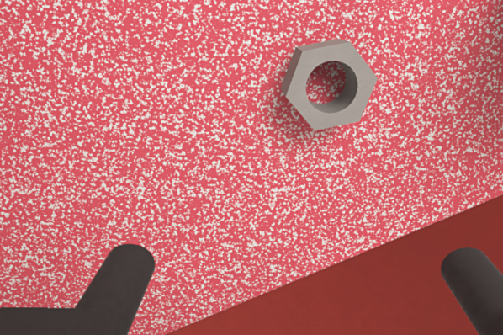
What's the image-vertical offset of the nut at (350, 94) from the gripper's line in the wrist camera? In cm, please.
Up by 3 cm
Would the nut at (350, 94) remain out ahead of the end effector after it moves 22 cm forward?
No
What left-right shift would put the TCP in line with the surface at (68, 194)? In cm, please.
Left by 11 cm
How far must the arm move sideways so the gripper is aligned with the nut at (350, 94)? In cm, please.
Right by 3 cm
State the lateral offset of the surface at (150, 92) with respect to the gripper tips. In cm, please.
Left by 7 cm
Which way should you move, and how far in each direction, so you point directly at the surface at (433, 40)? In cm, please.
Right by 8 cm and up by 5 cm
How far forward is the surface at (433, 40), measured from the fingertips along where the gripper points? In cm, please.
~12 cm
